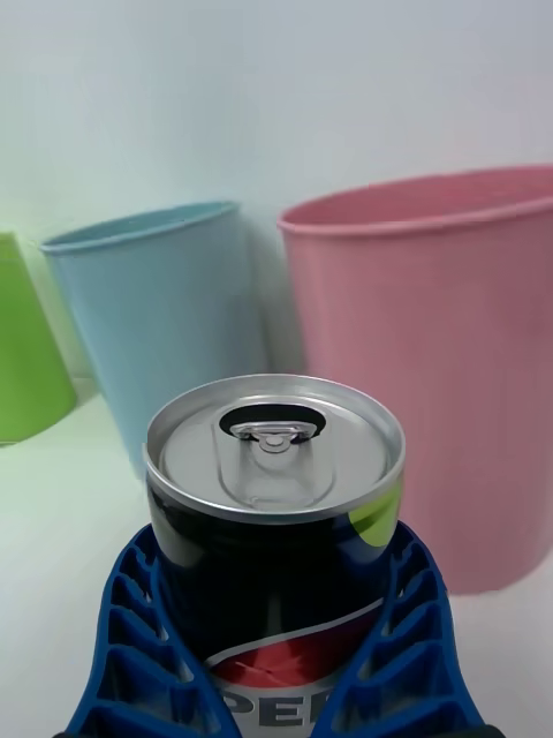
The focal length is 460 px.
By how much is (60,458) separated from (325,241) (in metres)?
0.42

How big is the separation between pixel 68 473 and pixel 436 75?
474 millimetres

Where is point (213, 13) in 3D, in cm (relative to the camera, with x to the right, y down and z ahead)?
(-4.6, -28.5, 35.5)

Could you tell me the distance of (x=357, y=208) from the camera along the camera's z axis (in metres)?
0.31

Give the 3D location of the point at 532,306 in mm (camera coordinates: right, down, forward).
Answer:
(112, -28, 193)

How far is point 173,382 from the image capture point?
35.2 centimetres

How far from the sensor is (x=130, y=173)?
46.6 centimetres

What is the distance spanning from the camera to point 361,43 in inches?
12.45

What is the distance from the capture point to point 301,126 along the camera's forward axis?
0.36 meters

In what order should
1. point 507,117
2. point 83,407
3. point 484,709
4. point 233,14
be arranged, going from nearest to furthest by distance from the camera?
1. point 484,709
2. point 507,117
3. point 233,14
4. point 83,407

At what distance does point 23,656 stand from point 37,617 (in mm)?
28

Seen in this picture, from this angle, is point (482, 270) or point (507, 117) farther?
point (507, 117)

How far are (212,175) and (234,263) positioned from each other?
0.410 ft

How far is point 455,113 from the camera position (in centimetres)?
30.8

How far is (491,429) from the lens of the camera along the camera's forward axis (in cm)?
22.3

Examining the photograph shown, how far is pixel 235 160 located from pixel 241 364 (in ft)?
0.61

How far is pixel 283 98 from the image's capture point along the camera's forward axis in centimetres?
35.9

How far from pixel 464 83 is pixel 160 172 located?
0.924ft

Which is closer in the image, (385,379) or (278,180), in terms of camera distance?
(385,379)

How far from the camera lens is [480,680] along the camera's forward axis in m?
0.23

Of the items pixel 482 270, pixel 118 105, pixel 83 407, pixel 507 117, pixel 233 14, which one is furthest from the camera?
pixel 83 407

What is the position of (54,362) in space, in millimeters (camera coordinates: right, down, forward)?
(-271, -12, 564)

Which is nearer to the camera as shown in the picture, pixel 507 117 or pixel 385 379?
pixel 385 379
